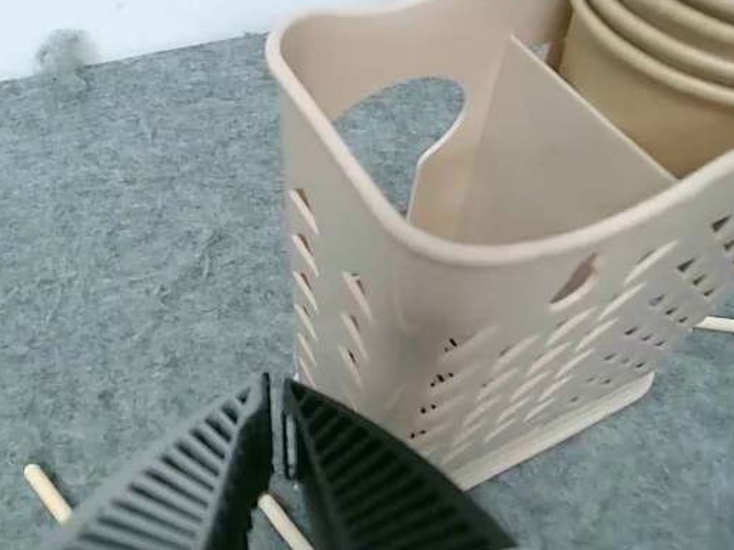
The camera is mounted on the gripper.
[request] I'd like to know which is nearer the camera: the spot at [2, 245] or the basket at [451, 310].
a) the spot at [2, 245]
b) the basket at [451, 310]
[reply] b
[request] Along the viewing direction, how far away is the spot at [269, 92]?
a) 17.8 cm
b) 35.6 cm
[reply] b
[request] Pick the farther one: the spot at [191, 113] or the spot at [573, 59].
a) the spot at [573, 59]
b) the spot at [191, 113]
[reply] b
